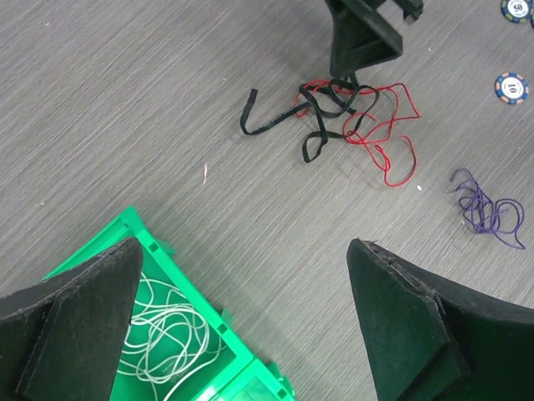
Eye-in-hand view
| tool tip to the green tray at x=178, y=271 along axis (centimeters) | 6.8 |
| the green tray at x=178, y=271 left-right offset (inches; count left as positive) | +2.4 |
